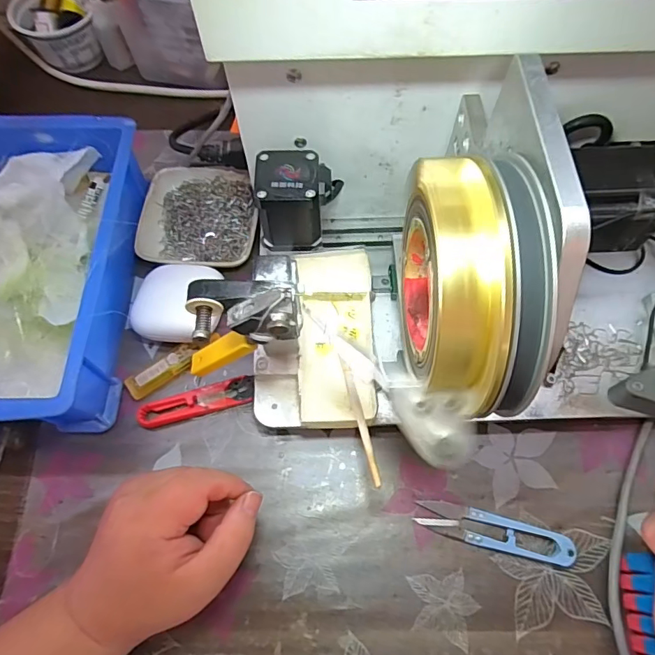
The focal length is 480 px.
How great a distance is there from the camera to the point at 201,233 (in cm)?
40.7

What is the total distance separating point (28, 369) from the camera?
0.36 m

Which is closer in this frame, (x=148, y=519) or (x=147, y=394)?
(x=148, y=519)

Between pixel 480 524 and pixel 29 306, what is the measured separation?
35.6 centimetres

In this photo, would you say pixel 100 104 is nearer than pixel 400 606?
No

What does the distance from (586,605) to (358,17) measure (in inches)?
14.37

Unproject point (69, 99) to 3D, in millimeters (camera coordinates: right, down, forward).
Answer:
(-267, -236, 497)

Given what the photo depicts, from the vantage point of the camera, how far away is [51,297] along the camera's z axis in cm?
35.9

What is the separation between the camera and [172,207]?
0.42 metres

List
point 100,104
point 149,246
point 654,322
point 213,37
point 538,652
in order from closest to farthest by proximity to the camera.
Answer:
point 213,37 < point 538,652 < point 654,322 < point 149,246 < point 100,104

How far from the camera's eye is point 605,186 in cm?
28.3

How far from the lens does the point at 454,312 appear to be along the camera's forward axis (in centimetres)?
18.7

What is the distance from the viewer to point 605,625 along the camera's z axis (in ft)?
0.98

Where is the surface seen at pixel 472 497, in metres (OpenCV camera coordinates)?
(0.102, 0.119, 0.331)

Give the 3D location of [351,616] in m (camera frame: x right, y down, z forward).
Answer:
(0.016, 0.186, 0.304)

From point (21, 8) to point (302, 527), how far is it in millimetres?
548

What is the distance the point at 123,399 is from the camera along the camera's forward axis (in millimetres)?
364

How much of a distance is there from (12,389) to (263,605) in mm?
237

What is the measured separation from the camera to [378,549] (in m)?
0.32

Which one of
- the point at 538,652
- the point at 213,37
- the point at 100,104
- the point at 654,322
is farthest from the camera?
the point at 100,104

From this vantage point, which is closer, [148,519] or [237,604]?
[148,519]

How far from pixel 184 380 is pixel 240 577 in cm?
14.8

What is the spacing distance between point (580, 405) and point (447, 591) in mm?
158
